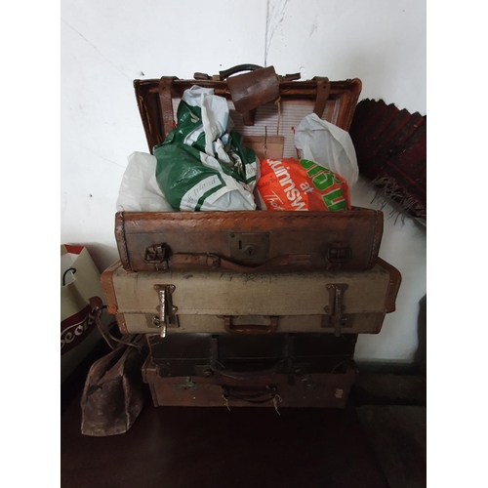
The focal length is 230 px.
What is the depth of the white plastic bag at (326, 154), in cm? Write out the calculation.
Edge pixels: (294, 130), (358, 171)
Real size ≈ 27.4 cm
Apparent size = √((358 - 294)² + (171 - 130)²) = 76 px
Distance = focal length · real size / apparent size = 230 · 27.4 / 76 = 82.9 cm
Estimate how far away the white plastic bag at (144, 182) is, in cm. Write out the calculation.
Edge pixels: (143, 152), (143, 211)
Real size ≈ 18.2 cm
Apparent size = 211 - 152 = 59 px
Distance = focal length · real size / apparent size = 230 · 18.2 / 59 = 70.9 cm
